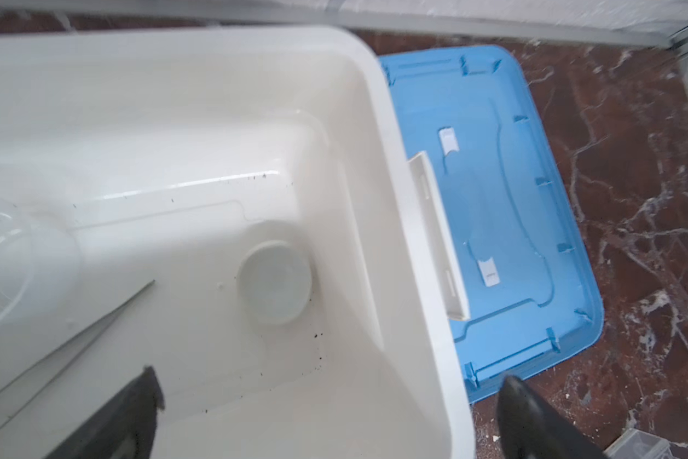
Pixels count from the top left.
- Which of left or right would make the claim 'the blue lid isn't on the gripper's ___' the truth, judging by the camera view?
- Left
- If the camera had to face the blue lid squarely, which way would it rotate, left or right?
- Right
